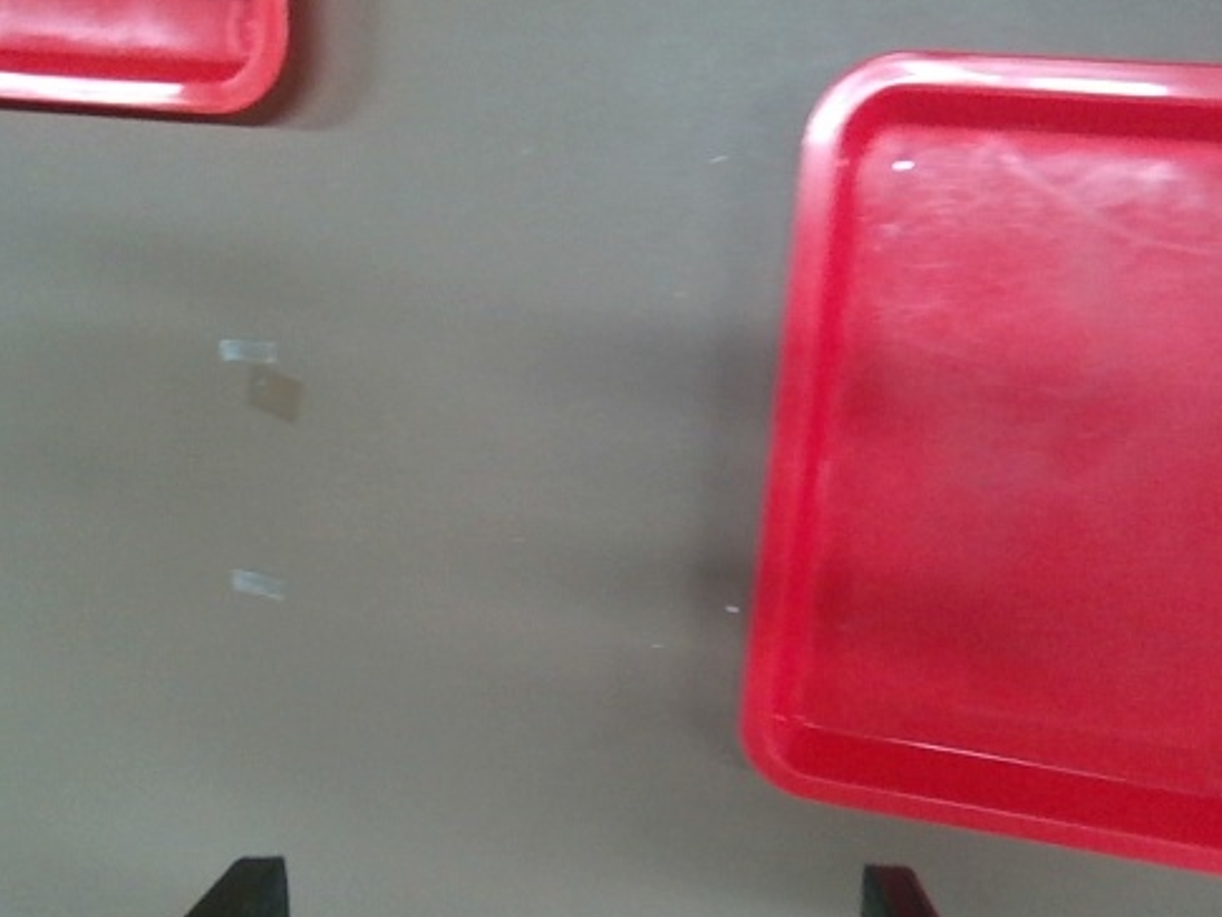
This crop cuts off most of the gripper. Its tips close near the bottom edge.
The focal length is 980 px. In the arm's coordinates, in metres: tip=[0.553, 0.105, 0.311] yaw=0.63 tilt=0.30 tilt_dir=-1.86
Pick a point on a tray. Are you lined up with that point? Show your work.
Tray: pixel (1109, 487)
Going straight down, the gripper lands at: (770, 482)
Error right in the image ≈ 0.146 m
Error up in the image ≈ -0.003 m
Image right, in the arm's axes = (cos(yaw), sin(yaw)) = (cos(0.63), sin(0.63)) = (0.808, 0.589)
Image up, in the arm's axes = (-sin(yaw), cos(yaw)) = (-0.589, 0.808)
Move = error right * image right + error up * image up = 0.146 * (0.808, 0.589) + (-0.003) * (-0.589, 0.808) = (0.120, 0.084) m
New position = tip + move = (0.553, 0.105) + (0.120, 0.084) = (0.673, 0.189) m
Length of the move = sqrt(0.120^2 + 0.084^2) = 0.146 m
Lined up (within 0.02 m)? 0.146 >= 0.02, so no
